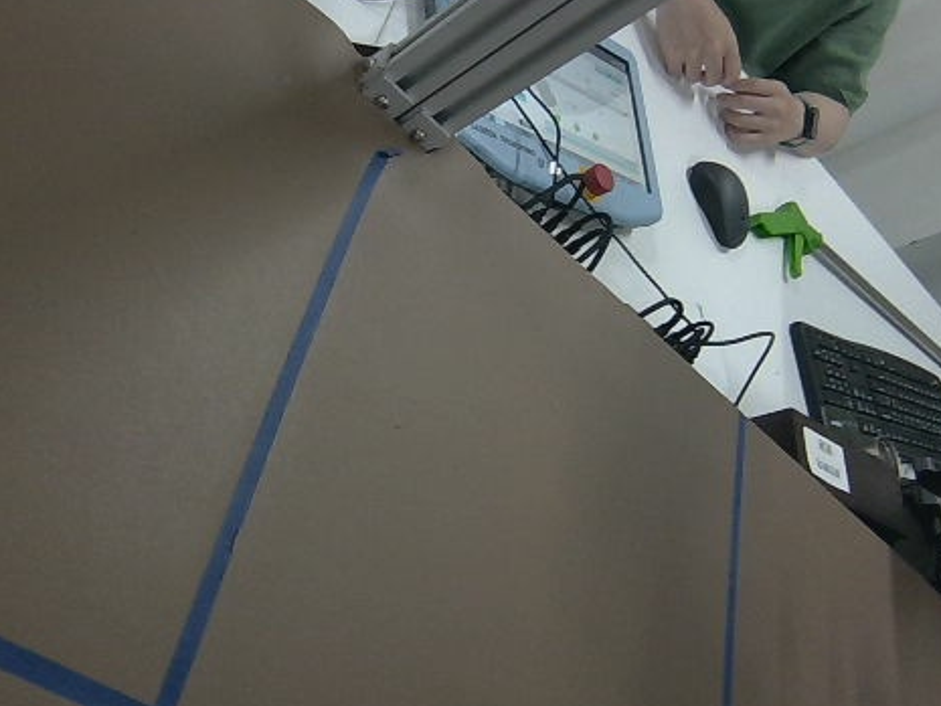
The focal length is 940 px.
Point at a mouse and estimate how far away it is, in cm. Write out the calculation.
Position in the image: (715, 187)
Edge pixels: (704, 161), (743, 239)
Size in pixels = sqrt((743 - 704)**2 + (239 - 161)**2) = 87 px
Real size ~ 10.1 cm
Distance = focal length * real size / size in pixels = 940 * 10.1 / 87 = 109.1 cm
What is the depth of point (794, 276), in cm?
118.1
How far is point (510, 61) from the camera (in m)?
0.541
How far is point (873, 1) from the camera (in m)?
1.318
